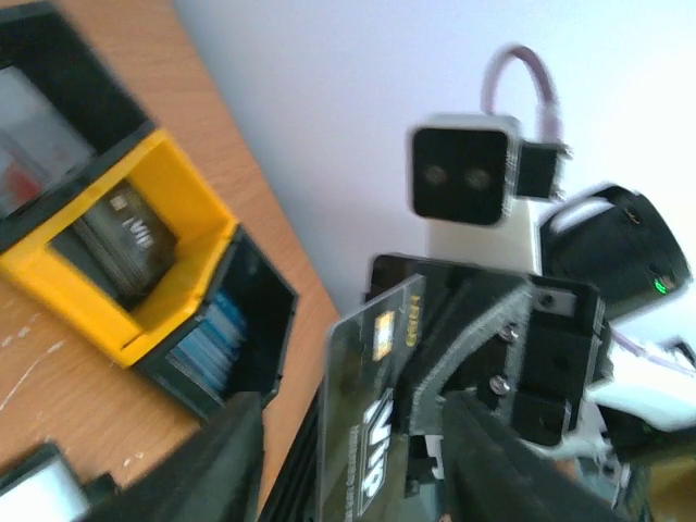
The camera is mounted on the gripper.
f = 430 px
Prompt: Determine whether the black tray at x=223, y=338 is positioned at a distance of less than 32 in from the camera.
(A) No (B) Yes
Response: (B)

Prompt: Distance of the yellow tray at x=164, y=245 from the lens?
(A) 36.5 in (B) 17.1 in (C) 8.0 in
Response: (B)

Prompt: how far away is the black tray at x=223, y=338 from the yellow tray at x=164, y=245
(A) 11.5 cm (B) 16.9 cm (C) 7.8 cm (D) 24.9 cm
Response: (A)

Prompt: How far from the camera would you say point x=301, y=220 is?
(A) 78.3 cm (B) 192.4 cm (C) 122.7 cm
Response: (A)

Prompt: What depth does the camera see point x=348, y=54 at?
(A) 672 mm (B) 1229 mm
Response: (A)

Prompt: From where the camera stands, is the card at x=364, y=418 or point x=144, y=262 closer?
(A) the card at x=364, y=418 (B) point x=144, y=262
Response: (A)

